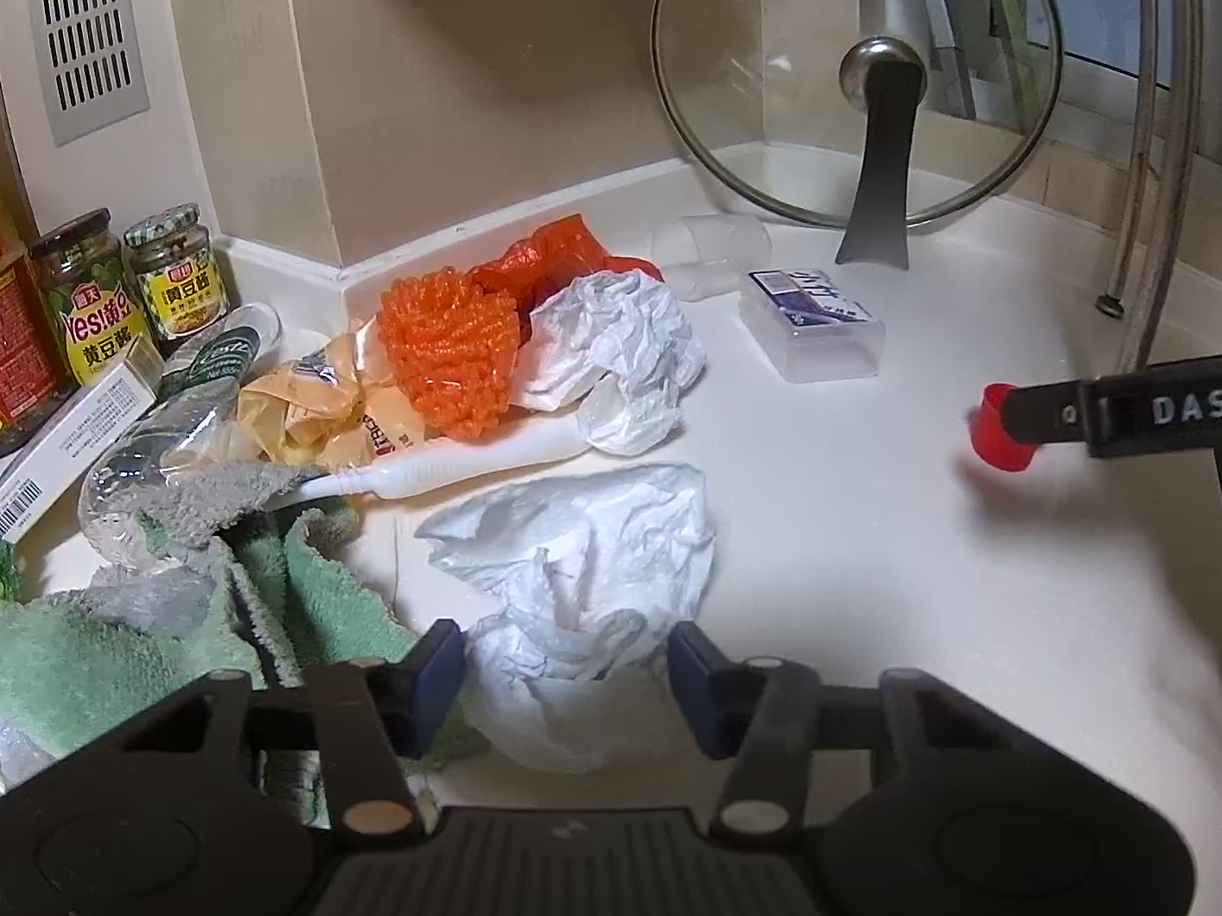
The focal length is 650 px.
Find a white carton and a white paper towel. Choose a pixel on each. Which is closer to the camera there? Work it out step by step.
White carton: pixel (77, 435), depth ~ 23.1 cm
White paper towel: pixel (591, 563), depth ~ 16.4 cm
Compare the depths: 16.4 < 23.1
Closer: white paper towel
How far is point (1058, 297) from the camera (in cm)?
39.1
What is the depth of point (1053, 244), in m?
0.413
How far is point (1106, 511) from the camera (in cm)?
21.6
